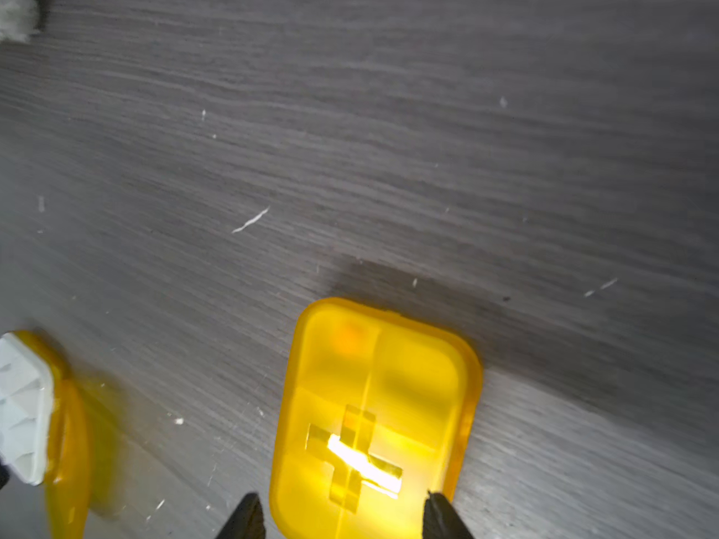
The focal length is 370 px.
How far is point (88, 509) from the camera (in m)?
0.267
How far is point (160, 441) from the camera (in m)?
0.221
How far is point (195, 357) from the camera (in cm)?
20.0
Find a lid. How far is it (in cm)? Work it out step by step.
Pixel: (385, 378)
Endpoints: (278, 427), (457, 475)
Span in the image = √((457 − 278)² + (475 − 427)²) = 185 px
Actual span ≈ 6.9 cm
Distance = focal length × actual span ÷ span in the image = 370 × 6.9 ÷ 185 = 13.8 cm
